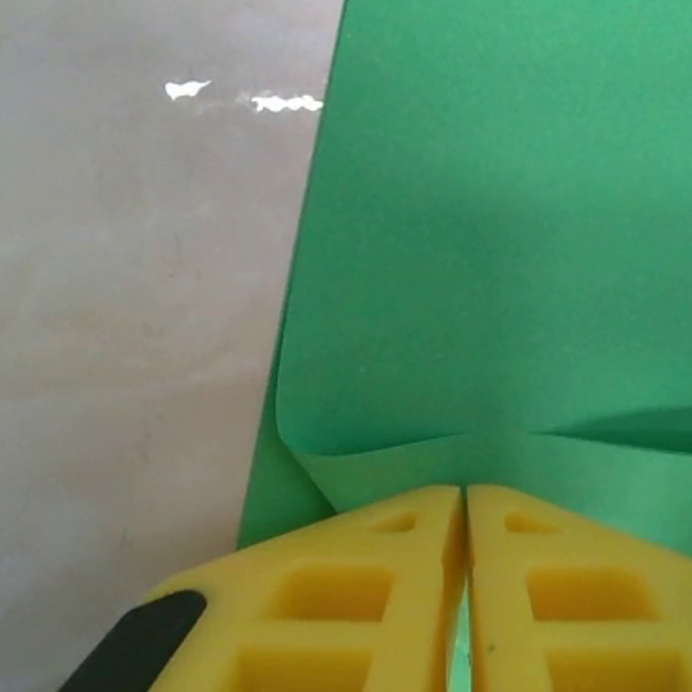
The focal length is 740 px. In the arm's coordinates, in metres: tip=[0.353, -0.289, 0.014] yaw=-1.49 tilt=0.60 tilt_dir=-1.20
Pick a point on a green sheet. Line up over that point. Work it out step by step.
Green sheet: pixel (644, 21)
Spot straight below the gripper: (459, 515)
Offset right in the picture ≈ 0.025 m
Offset up in the picture ≈ 0.060 m
Picture right, in the arm's axes = (cos(yaw), sin(yaw)) = (cos(-1.49), sin(-1.49)) = (0.081, -0.997)
Picture up, in the arm's axes = (-sin(yaw), cos(yaw)) = (0.997, 0.081)
Move = offset right * picture right + offset up * picture up = 0.025 * (0.081, -0.997) + 0.060 * (0.997, 0.081) = (0.062, -0.020) m
Goal = tip + move = (0.353, -0.289) + (0.062, -0.020) = (0.415, -0.309) m
Distance to move = sqrt(0.062^2 + (-0.020)^2) = 0.065 m
Lined up before moving (within 0.02 m)? 0.065 >= 0.02, so no
